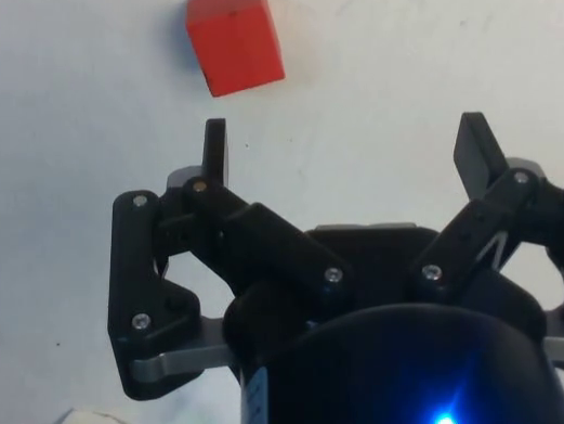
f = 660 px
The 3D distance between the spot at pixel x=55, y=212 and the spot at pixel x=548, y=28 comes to 38.5 centimeters.
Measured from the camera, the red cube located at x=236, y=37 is 39.5 centimeters away.
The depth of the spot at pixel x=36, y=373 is 61.8 centimeters.
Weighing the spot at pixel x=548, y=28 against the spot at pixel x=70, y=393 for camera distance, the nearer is the spot at pixel x=548, y=28.
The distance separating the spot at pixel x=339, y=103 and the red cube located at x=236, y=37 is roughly 11.2 centimeters.
